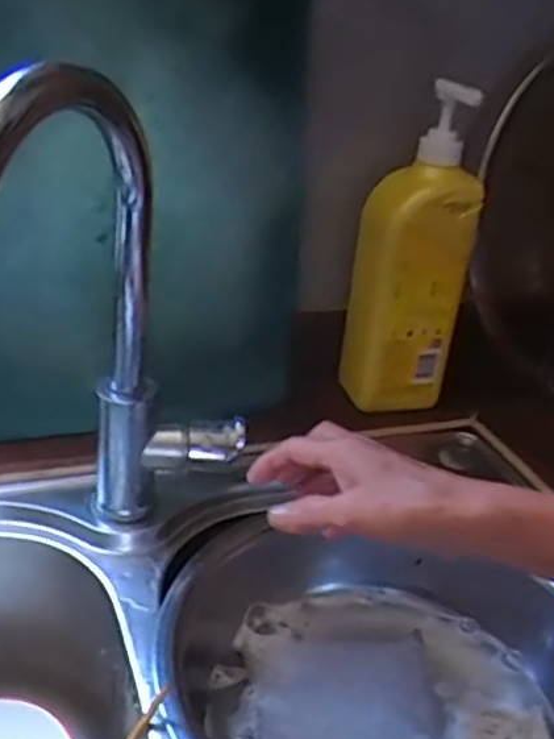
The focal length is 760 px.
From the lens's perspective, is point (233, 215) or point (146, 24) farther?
point (233, 215)

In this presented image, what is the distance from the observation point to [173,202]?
0.640m

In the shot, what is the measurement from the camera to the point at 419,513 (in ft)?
1.273

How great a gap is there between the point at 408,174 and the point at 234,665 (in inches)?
16.41

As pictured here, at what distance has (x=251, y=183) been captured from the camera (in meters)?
0.677

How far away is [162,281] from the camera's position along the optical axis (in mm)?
647

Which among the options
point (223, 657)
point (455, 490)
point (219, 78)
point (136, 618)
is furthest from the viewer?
point (219, 78)

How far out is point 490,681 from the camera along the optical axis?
57.8cm

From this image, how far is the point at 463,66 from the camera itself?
82.0cm

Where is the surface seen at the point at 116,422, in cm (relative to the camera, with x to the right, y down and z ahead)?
(-11.4, 3.8, 53.9)

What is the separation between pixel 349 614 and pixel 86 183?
40.2 centimetres

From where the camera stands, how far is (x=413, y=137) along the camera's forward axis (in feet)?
2.242

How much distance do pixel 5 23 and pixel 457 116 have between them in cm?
34.5

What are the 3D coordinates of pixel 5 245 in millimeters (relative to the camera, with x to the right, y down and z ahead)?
(-203, -92, 573)

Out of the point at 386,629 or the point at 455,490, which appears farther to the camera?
the point at 386,629

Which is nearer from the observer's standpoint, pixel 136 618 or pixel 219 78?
pixel 136 618

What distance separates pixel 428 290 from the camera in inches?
26.08

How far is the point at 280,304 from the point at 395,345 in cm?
11.0

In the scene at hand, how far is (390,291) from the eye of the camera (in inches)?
26.28

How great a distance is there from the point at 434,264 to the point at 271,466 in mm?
267

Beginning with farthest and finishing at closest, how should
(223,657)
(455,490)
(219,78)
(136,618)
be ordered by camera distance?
1. (219,78)
2. (223,657)
3. (136,618)
4. (455,490)

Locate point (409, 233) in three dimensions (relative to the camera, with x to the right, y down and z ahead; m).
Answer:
(0.108, -0.110, 0.633)

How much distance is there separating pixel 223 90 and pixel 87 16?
0.418ft
